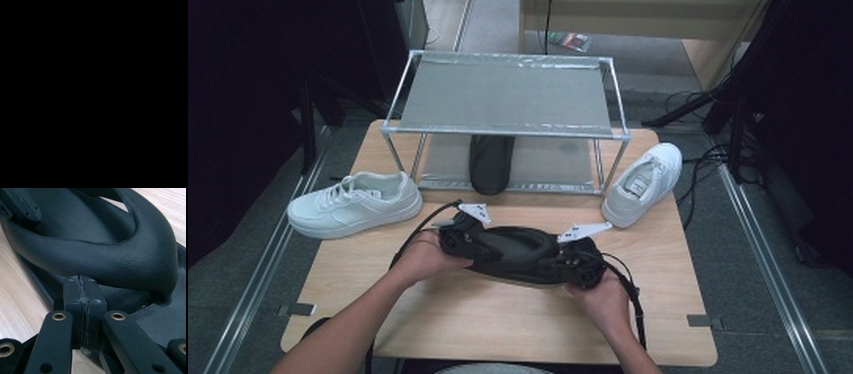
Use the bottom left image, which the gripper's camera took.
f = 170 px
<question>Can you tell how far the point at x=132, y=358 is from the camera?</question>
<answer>2.1 inches</answer>
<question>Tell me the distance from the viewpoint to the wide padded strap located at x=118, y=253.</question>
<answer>3.9 inches</answer>
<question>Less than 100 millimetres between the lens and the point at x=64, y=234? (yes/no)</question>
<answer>no</answer>
